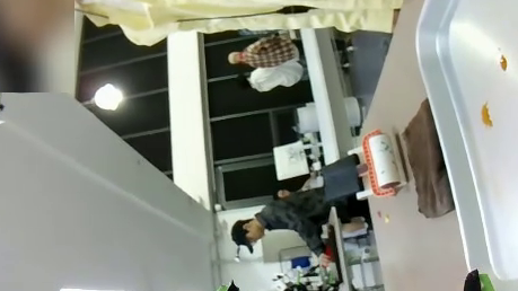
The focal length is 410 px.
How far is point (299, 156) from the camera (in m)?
5.585
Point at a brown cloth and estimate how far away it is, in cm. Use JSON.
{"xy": [436, 201], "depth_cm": 58.8}
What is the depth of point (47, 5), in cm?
66.6
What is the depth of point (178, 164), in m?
6.380
